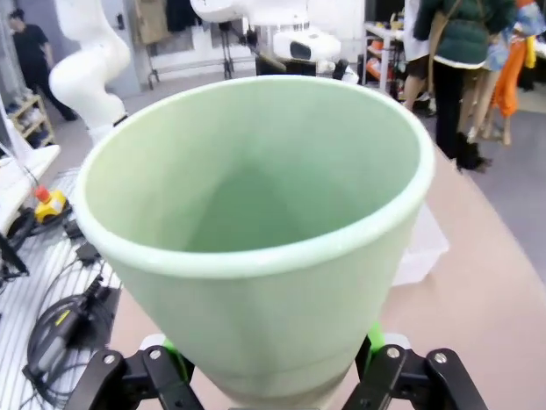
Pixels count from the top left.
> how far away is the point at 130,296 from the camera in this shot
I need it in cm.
38.9 centimetres
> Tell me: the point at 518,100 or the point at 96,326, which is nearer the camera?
the point at 96,326
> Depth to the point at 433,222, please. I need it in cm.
35.2 centimetres
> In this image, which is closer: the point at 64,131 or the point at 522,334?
the point at 522,334
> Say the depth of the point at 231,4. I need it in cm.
36.3 centimetres
